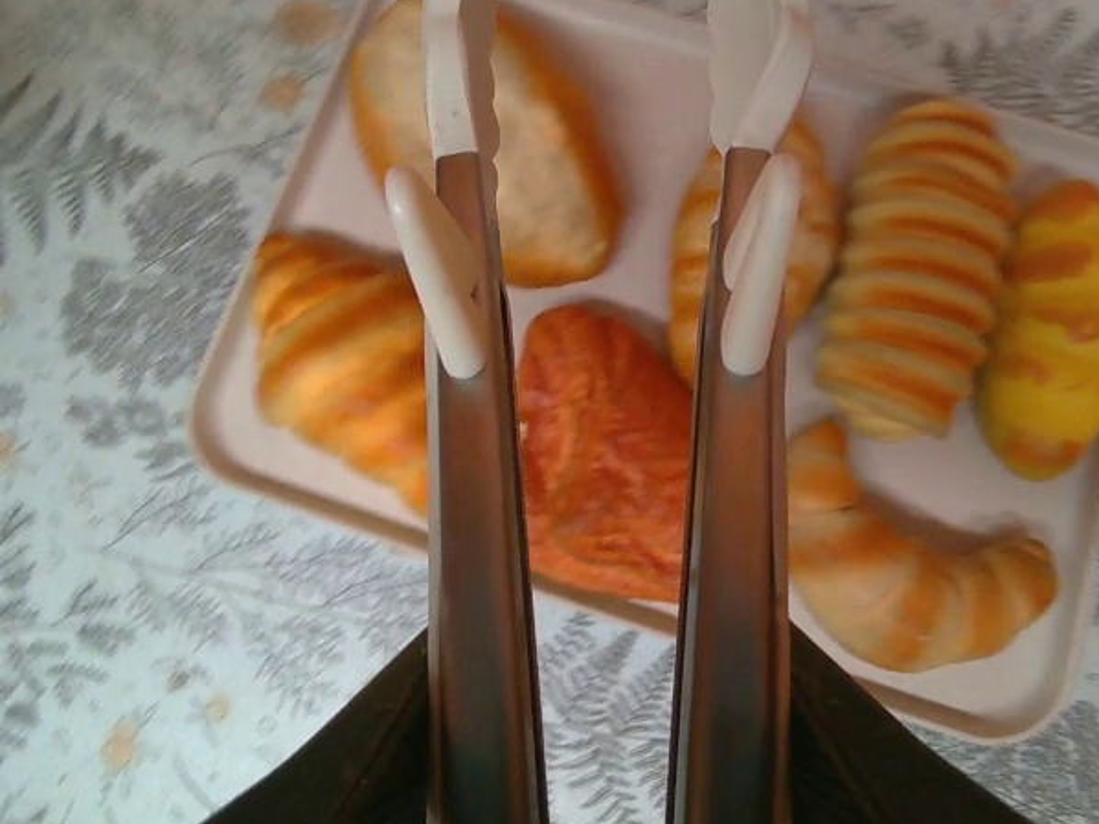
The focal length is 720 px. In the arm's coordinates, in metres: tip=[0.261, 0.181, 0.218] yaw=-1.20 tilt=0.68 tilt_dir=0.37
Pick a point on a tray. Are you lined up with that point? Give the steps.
Tray: at (647, 103)
Going straight down, the gripper lands at: (604, 598)
Gap right in the image ≈ 0.025 m
Gap up in the image ≈ 0.224 m
Image right, in the arm's axes = (cos(yaw), sin(yaw)) = (cos(-1.20), sin(-1.20)) = (0.362, -0.932)
Image up, in the arm's axes = (-sin(yaw), cos(yaw)) = (0.932, 0.362)
Move = gap right * image right + gap up * image up = 0.025 * (0.362, -0.932) + 0.224 * (0.932, 0.362) = (0.218, 0.058) m
Target = tip + move = (0.261, 0.181) + (0.218, 0.058) = (0.479, 0.239) m
Length of the move = sqrt(0.218^2 + 0.058^2) = 0.226 m
Lined up (within 0.02 m)? 0.226 >= 0.02, so no
